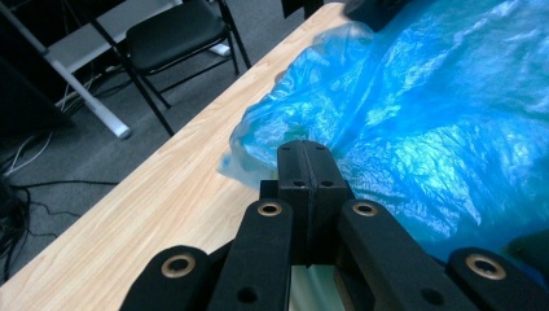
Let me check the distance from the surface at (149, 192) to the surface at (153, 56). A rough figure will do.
76 centimeters
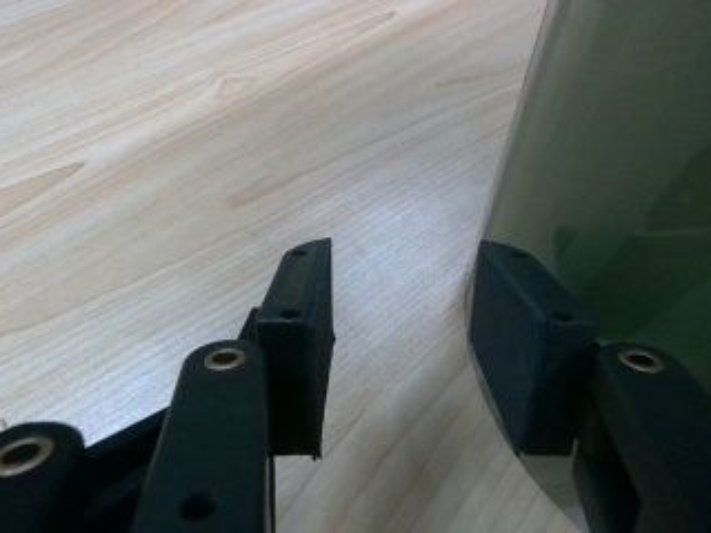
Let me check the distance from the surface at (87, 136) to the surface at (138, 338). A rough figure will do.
10 centimeters
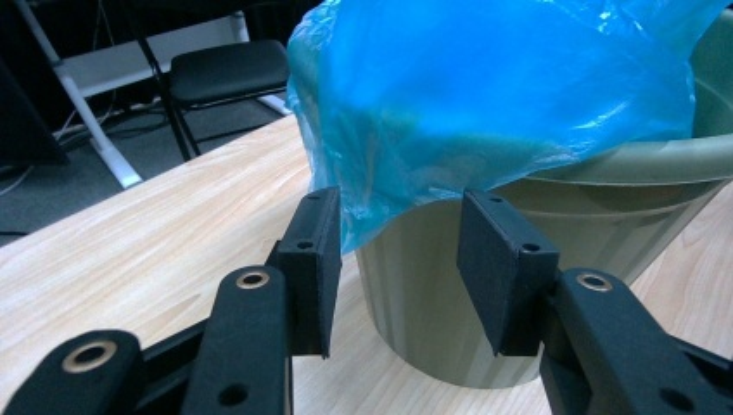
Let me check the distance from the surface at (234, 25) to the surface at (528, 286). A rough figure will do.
205 centimeters
